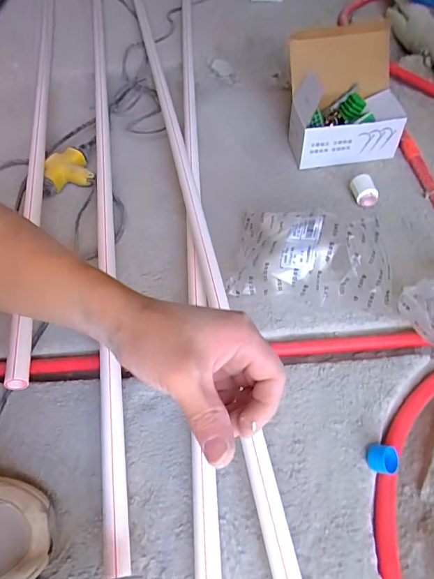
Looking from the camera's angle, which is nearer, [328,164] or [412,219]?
[412,219]

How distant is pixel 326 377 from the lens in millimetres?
493

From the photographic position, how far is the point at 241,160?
744 mm

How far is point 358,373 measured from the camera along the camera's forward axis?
0.49 metres

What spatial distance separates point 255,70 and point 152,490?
0.94 m

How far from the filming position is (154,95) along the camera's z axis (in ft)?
2.93

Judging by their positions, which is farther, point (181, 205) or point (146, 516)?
point (181, 205)

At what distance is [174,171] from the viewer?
76.0 centimetres

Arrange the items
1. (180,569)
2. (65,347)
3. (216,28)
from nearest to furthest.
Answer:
(180,569) < (65,347) < (216,28)

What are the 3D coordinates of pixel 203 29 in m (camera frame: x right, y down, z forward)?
(-0.037, -0.715, 1.085)

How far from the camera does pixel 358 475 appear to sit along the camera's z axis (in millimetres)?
428

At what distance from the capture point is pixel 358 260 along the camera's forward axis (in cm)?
50.4

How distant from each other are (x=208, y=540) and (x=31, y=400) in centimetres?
27.1

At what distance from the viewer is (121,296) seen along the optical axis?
28.5cm

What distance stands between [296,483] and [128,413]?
21.2 centimetres

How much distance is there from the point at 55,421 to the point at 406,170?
702mm

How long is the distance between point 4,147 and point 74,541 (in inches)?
38.35

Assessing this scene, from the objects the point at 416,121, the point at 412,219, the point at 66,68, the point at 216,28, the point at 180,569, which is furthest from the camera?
the point at 216,28

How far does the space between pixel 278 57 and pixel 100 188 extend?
58.8cm

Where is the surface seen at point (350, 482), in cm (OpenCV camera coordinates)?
(14.4, 20.7, 42.4)

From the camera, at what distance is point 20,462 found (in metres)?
0.46

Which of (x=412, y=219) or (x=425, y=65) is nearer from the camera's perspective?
(x=412, y=219)

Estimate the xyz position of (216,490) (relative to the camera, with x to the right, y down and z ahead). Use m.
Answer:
(0.000, 0.218, 0.427)
